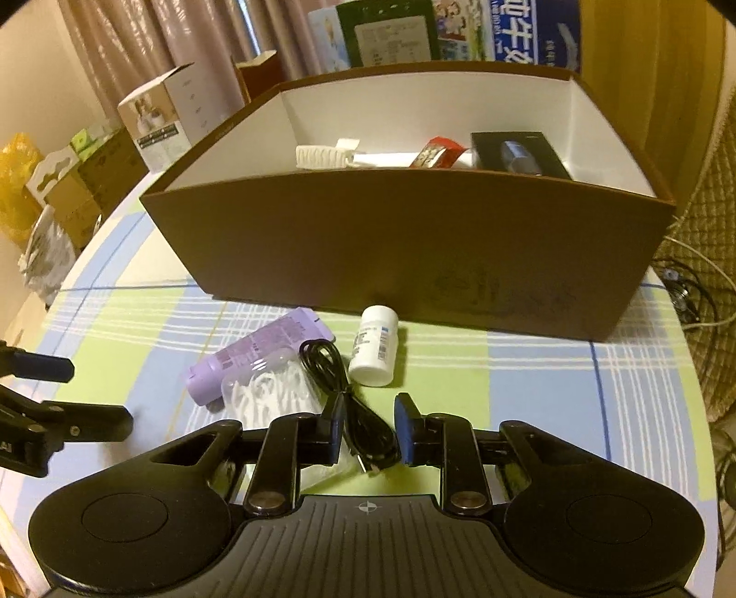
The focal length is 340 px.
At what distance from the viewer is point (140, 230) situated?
1.425ft

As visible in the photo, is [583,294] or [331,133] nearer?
[583,294]

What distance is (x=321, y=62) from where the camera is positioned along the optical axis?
3.603ft

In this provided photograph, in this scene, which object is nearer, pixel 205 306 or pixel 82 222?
pixel 205 306

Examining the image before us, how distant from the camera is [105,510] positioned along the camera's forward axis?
4.2 cm

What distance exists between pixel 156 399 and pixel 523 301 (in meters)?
0.284

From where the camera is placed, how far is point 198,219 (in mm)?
210

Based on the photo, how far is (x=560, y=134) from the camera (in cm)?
29.2

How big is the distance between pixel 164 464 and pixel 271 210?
158 millimetres

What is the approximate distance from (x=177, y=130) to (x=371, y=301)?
1.806ft

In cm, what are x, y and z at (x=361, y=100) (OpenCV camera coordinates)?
(-0.7, -24.6, 33.5)

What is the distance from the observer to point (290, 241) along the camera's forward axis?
0.673 ft

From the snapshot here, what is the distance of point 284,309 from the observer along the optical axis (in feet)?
0.901

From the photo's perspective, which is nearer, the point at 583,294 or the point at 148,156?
the point at 583,294

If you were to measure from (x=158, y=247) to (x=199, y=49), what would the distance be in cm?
130.9

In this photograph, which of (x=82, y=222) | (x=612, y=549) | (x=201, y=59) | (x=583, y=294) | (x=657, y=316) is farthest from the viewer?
(x=201, y=59)

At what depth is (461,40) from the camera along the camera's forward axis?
1.309 feet

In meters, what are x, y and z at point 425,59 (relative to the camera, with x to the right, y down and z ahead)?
(0.076, -0.338, 0.354)

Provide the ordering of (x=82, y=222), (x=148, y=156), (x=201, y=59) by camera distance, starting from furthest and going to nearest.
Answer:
(x=201, y=59) > (x=82, y=222) > (x=148, y=156)

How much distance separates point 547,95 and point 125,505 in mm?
412

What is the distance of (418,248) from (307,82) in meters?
0.297

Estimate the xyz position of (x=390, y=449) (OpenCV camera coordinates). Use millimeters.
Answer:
(12, 69, 171)

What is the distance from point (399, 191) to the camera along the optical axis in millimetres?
153
